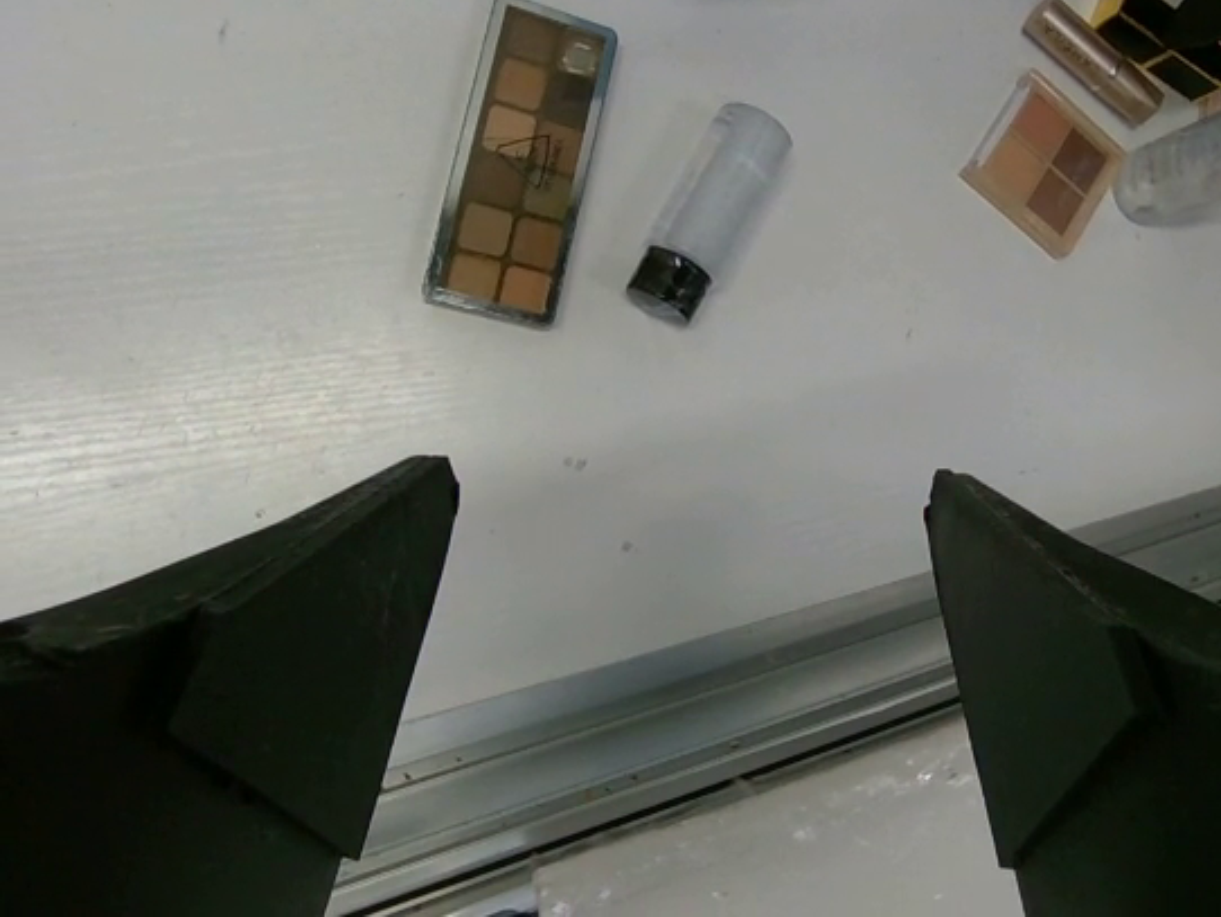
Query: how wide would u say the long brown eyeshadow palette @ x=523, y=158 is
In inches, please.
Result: about 2.0 in
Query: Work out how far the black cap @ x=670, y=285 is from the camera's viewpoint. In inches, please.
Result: about 13.6 in
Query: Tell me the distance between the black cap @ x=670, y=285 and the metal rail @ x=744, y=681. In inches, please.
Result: about 6.8 in
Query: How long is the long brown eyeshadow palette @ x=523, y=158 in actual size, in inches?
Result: about 5.1 in
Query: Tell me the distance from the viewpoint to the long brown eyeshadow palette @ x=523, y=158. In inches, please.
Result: about 14.1 in
